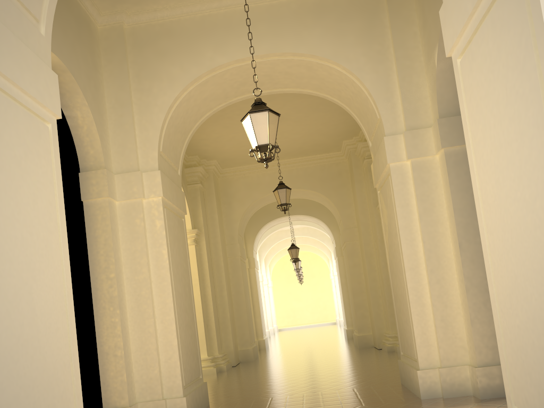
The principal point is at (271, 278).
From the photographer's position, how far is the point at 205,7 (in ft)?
24.6

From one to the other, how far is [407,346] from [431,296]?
1.11m

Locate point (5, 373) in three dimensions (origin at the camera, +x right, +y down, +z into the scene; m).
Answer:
(-1.80, 0.65, 3.14)

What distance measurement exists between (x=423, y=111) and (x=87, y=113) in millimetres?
5002

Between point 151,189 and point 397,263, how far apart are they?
13.5 ft

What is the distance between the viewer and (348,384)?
29.1 ft

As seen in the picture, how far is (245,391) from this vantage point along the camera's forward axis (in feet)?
31.5

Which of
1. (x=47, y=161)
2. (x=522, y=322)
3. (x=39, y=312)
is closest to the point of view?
(x=522, y=322)

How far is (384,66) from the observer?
7.24 metres

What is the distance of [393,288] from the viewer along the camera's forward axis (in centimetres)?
811

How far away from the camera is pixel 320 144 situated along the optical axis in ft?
48.1

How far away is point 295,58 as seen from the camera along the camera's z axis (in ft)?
24.8

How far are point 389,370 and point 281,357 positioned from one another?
245 inches

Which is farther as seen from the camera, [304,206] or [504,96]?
[304,206]

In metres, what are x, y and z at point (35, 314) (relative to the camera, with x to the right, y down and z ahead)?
(-1.82, 0.28, 3.58)

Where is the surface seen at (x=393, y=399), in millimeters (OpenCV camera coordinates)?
(1851, 1846, 7096)

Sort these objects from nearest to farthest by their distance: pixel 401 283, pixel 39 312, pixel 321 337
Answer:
1. pixel 39 312
2. pixel 401 283
3. pixel 321 337

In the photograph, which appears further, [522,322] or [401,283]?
[401,283]

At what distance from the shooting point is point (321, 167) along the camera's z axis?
15816 millimetres

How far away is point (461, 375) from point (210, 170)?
10.8 metres

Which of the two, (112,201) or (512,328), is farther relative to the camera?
(112,201)

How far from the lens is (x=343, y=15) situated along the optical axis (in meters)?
7.35

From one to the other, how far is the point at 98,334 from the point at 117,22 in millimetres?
5001
